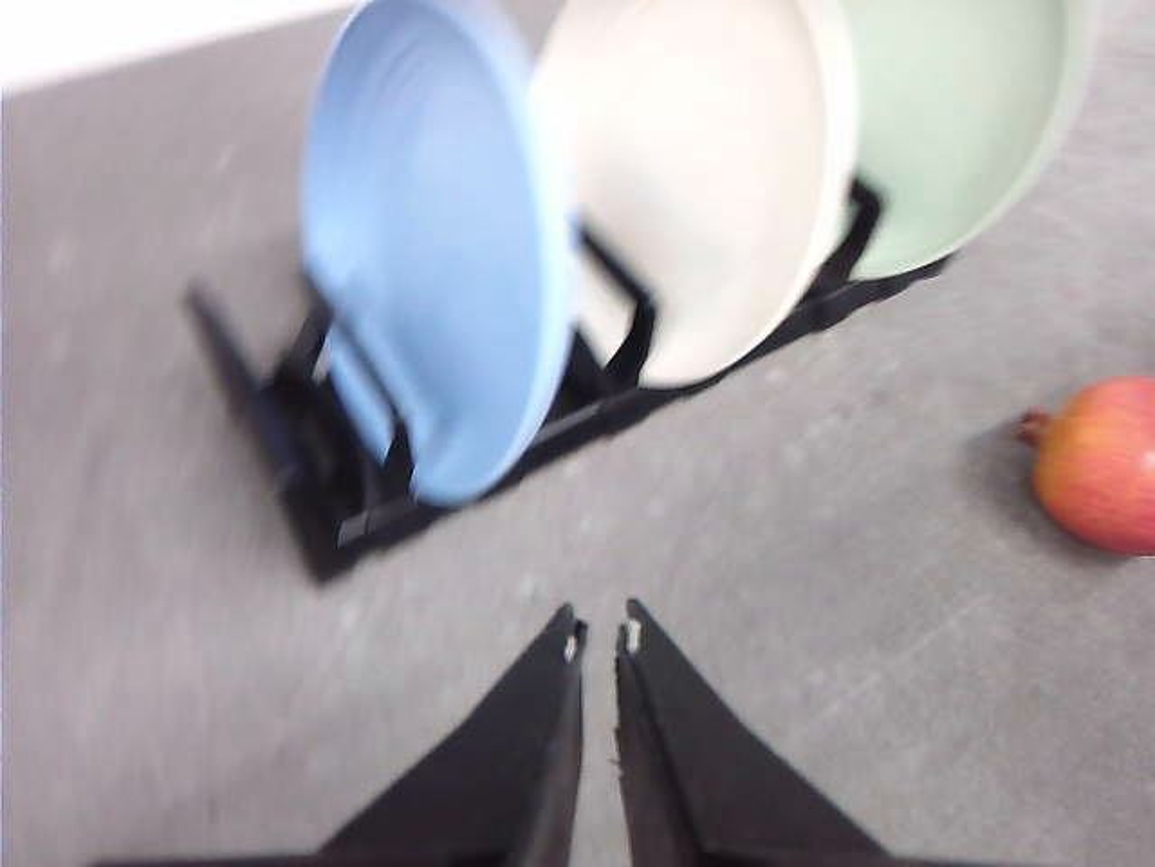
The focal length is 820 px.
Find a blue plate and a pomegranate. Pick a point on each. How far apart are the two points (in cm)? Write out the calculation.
Blue plate: at (435, 226), depth ~ 36.7 cm
Pomegranate: at (1096, 447), depth ~ 36.0 cm
Difference across the image ~ 30.6 cm
Depth difference = 36.7 - 36.0 = 0.7 cm
Total distance = sqrt(difference across the image**2 + depth difference**2) = sqrt(30.6**2 + 0.7**2) = 30.6 cm
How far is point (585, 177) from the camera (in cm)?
45.3
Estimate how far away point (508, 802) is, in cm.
7.6
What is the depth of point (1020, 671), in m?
0.357
